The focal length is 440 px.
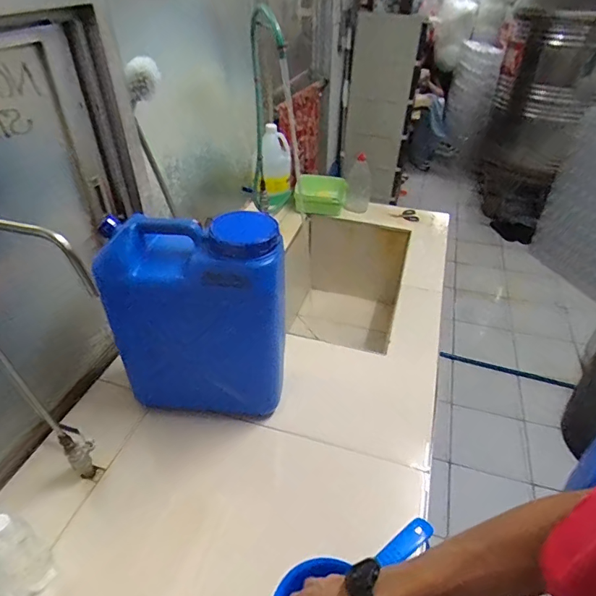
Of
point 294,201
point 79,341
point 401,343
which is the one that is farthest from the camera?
point 294,201

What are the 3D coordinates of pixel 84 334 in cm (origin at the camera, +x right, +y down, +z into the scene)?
(-48.9, 8.3, 99.5)

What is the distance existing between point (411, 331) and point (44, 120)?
0.920 meters

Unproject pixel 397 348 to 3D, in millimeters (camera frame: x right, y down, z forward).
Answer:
(251, 127, 1096)

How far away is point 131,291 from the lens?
2.443 ft

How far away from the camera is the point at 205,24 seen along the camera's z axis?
51.63 inches

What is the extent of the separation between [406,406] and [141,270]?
70.1 cm

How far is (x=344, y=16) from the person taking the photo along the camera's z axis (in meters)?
2.399

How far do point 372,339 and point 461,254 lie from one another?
1.374 metres

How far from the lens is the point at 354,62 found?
8.298 ft

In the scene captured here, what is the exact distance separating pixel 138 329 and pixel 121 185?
1.266ft

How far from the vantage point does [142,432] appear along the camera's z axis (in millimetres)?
897

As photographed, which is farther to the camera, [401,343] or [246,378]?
[401,343]

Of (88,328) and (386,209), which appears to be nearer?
(88,328)

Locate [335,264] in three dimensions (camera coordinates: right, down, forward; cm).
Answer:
(14.9, -13.2, 171.0)

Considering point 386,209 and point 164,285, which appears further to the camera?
point 386,209

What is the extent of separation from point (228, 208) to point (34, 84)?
74.3 centimetres

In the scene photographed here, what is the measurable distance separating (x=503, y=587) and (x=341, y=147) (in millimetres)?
2504

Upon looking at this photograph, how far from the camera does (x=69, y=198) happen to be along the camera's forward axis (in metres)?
0.871

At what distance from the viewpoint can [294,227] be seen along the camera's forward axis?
5.515ft

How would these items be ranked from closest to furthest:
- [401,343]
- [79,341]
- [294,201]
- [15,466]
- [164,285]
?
[164,285] < [15,466] < [79,341] < [401,343] < [294,201]

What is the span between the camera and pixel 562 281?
242.9 cm

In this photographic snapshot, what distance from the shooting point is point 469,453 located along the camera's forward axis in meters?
1.697
